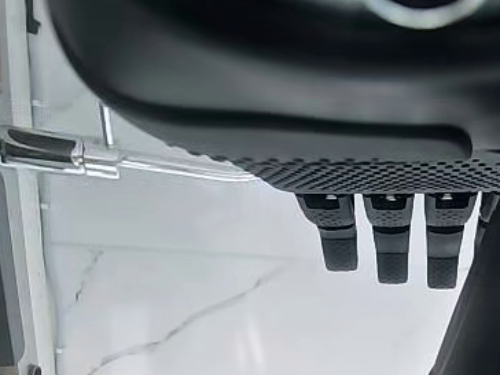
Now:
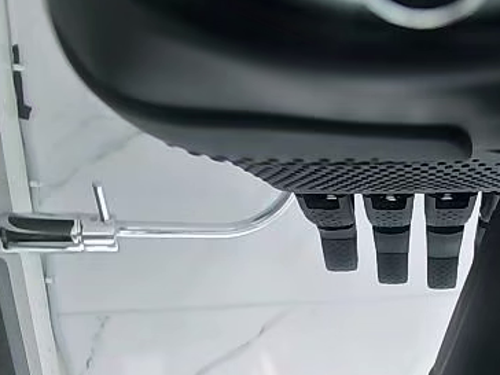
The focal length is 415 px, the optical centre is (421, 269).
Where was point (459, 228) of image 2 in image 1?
on the gripper
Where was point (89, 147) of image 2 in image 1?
hidden
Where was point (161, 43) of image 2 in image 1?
on the gripper
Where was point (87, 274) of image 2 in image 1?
[83, 204]
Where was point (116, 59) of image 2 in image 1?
on the gripper
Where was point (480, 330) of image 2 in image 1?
on the gripper
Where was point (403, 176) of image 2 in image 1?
on the gripper
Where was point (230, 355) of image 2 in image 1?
[222, 305]
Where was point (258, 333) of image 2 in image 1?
[253, 286]
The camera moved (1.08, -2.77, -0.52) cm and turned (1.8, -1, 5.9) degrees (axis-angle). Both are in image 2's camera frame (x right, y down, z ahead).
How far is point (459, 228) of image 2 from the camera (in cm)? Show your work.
Match in image 1: it moves with the camera, so can't triangulate
Depth by eye ≈ 16.9 cm
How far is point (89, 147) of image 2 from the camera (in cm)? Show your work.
Match in image 1: hidden, so can't triangulate
Depth by eye ≈ 50.7 cm
